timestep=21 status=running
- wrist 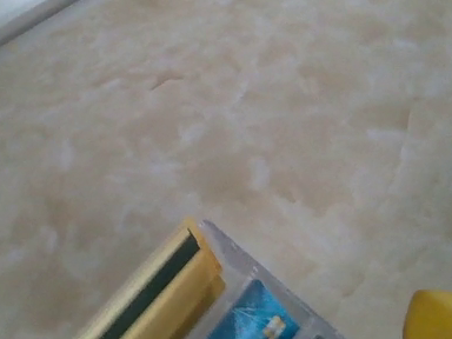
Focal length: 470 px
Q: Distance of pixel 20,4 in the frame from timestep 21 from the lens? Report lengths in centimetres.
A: 38.5
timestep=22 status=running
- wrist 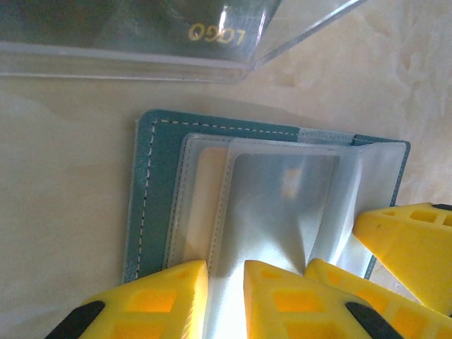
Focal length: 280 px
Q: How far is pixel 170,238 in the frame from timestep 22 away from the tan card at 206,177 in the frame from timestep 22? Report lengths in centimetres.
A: 2.1
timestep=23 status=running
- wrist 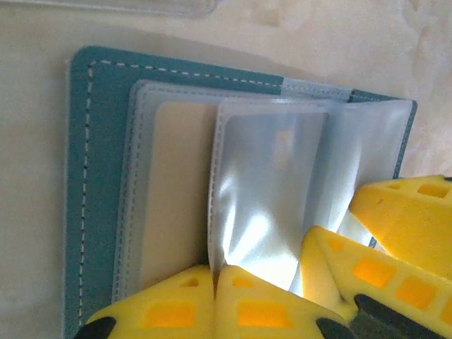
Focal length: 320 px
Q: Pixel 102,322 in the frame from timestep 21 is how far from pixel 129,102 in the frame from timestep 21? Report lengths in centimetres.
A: 18.7
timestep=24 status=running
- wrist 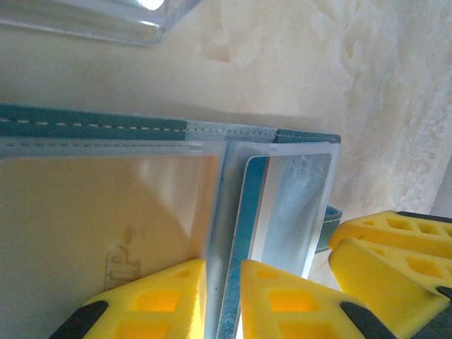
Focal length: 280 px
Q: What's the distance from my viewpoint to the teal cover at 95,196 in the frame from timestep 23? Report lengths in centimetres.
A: 6.9
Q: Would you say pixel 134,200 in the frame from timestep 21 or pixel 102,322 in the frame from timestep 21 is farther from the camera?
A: pixel 134,200 in the frame from timestep 21
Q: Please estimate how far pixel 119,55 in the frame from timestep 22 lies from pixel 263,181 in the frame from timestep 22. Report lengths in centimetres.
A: 5.7
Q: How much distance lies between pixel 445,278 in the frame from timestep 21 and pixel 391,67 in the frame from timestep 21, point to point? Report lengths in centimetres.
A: 15.6
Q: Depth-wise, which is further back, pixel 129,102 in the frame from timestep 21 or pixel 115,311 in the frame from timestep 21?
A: pixel 129,102 in the frame from timestep 21
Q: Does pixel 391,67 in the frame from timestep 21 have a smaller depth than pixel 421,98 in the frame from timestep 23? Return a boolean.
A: False
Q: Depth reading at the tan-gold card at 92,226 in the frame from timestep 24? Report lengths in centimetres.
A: 6.7
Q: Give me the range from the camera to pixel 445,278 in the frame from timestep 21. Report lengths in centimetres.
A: 28.4
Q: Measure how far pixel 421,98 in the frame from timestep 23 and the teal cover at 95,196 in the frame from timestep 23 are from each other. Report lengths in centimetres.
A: 17.3
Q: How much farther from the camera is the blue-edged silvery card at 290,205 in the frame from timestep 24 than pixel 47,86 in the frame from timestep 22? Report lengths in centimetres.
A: 5.5
